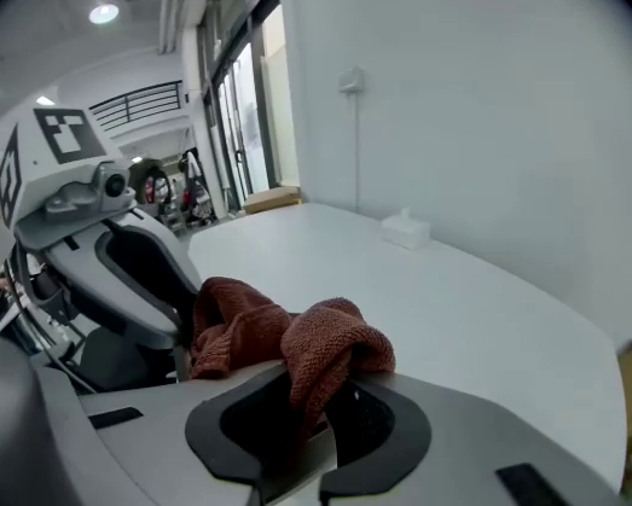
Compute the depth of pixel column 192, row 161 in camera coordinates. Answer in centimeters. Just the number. 297.1
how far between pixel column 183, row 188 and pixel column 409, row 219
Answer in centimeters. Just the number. 416.8
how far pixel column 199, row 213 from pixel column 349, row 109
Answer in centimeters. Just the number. 359.2
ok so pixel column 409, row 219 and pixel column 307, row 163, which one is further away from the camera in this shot pixel column 307, row 163
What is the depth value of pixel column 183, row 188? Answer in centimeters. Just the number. 314.3
